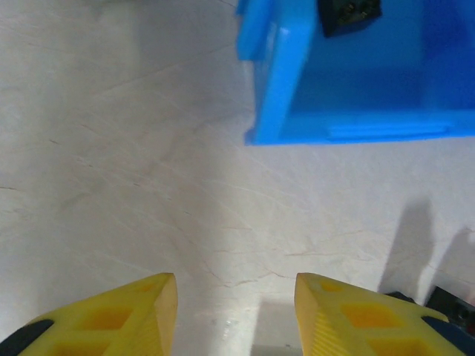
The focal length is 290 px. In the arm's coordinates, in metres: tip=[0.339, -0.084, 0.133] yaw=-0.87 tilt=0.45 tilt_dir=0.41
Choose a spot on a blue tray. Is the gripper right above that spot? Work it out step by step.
Blue tray: at (393, 81)
Going straight down, the gripper lands at: (212, 225)
Error right in the picture ≈ 0.133 m
Error up in the picture ≈ 0.103 m
Picture right, in the arm's axes = (cos(yaw), sin(yaw)) = (cos(-0.87), sin(-0.87)) = (0.645, -0.764)
Picture up, in the arm's axes = (-sin(yaw), cos(yaw)) = (0.764, 0.645)
Move = error right · picture right + error up · picture up = 0.133 · (0.645, -0.764) + 0.103 · (0.764, 0.645) = (0.164, -0.035) m
Goal = tip + move = (0.339, -0.084) + (0.164, -0.035) = (0.503, -0.119) m
Distance to move = √(0.164² + (-0.035)²) = 0.168 m
Lined up (within 0.02 m)? 0.168 ≥ 0.02, so no
